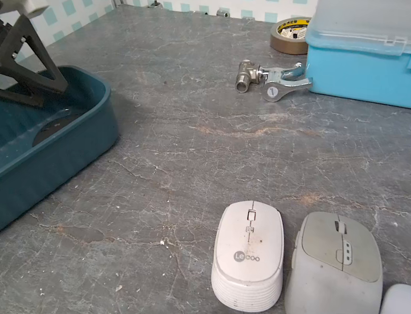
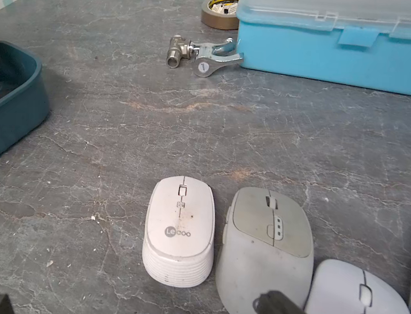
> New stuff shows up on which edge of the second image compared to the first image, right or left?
Right.
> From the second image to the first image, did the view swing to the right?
No.
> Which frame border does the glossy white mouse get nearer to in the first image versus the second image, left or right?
Right.
